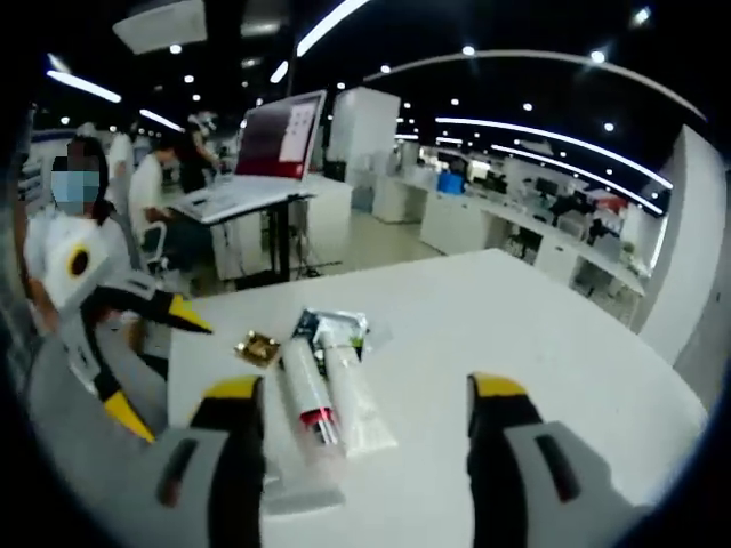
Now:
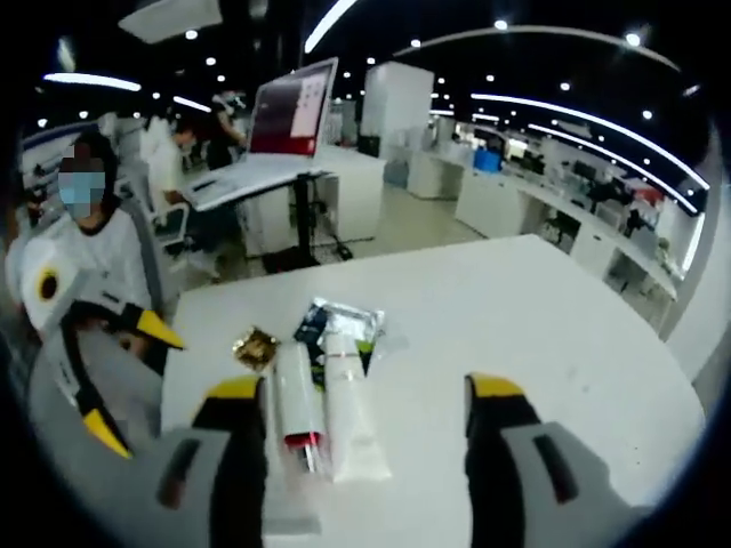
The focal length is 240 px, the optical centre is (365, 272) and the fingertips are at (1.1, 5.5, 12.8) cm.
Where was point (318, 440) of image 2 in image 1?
[329, 415]
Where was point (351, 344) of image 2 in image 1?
[344, 339]
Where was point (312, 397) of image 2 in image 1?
[320, 381]
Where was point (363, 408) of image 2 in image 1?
[364, 389]
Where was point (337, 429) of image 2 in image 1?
[344, 409]
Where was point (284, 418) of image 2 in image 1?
[298, 398]
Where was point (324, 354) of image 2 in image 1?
[322, 348]
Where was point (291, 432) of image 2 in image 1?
[306, 409]
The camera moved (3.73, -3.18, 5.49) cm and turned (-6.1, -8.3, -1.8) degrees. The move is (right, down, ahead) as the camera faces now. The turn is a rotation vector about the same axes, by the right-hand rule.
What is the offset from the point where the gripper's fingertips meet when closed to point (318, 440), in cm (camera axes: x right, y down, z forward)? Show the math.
Match in image 1: (329, 415)
Lens distortion: too large to triangulate
Depth ≈ 18.2 cm
Right of the camera ≈ -4.5 cm
Down from the camera ≈ 15.9 cm
Offset = (right, down, depth) - fingertips = (-4.5, 15.9, 18.2) - (1.1, 5.5, 12.8) = (-5.6, 10.4, 5.4) cm
Between the fingers? no
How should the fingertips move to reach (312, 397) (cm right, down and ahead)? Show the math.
Match in image 1: (320, 381)
Lens distortion: too large to triangulate
Depth ≈ 22.1 cm
Right of the camera ≈ -5.6 cm
Down from the camera ≈ 13.1 cm
Offset = (right, down, depth) - fingertips = (-5.6, 13.1, 22.1) - (1.1, 5.5, 12.8) = (-6.7, 7.6, 9.3) cm
Between the fingers? no
